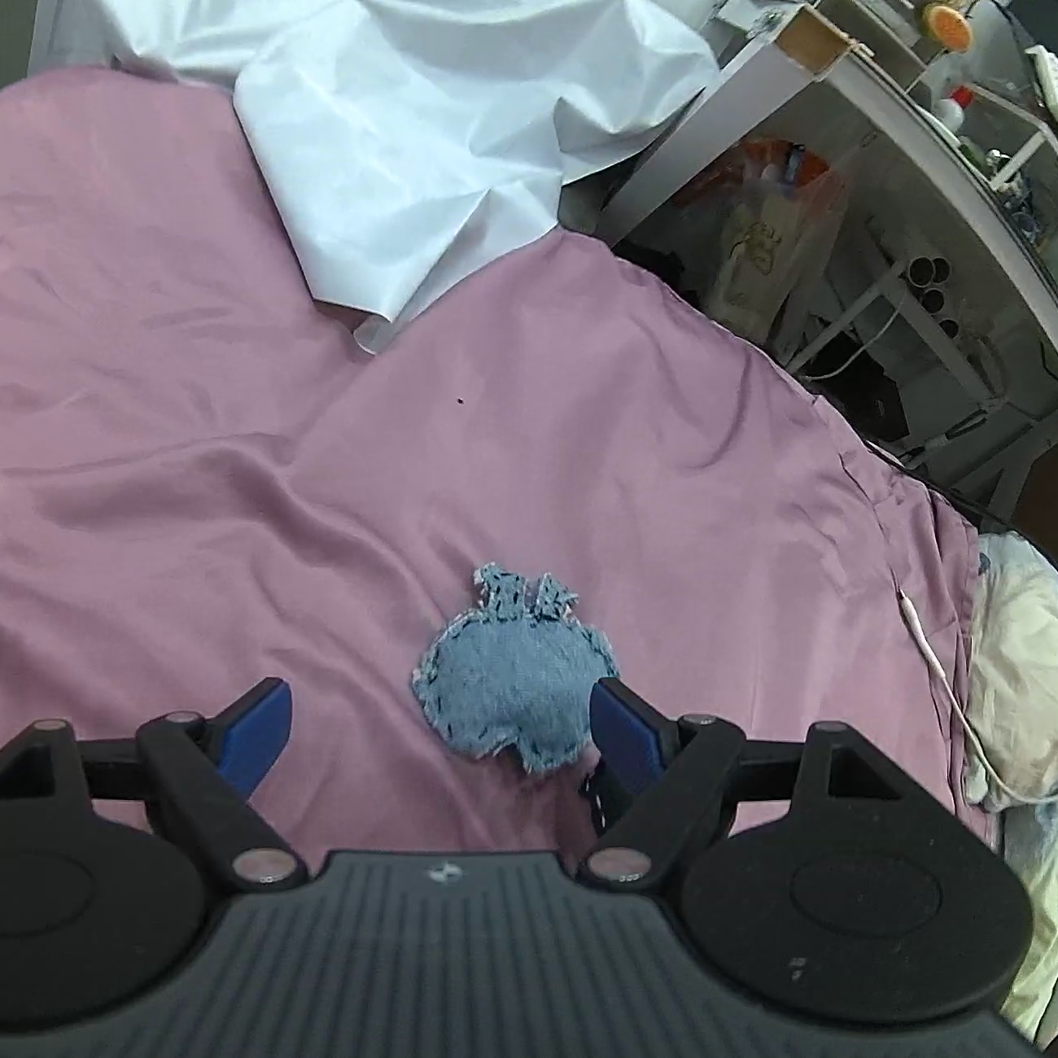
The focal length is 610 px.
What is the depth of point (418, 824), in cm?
17.2
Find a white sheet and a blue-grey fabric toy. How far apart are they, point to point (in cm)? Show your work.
White sheet: pixel (419, 141), depth ≈ 36.1 cm
Blue-grey fabric toy: pixel (514, 666), depth ≈ 18.6 cm
Gap across the image ≈ 32.5 cm
Depth gap = 36.1 − 18.6 = 17.5 cm
Total distance = √(gap across the image² + depth gap²) = √(32.5² + 17.5²) = 36.9 cm
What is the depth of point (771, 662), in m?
0.252
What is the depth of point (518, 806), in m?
0.184
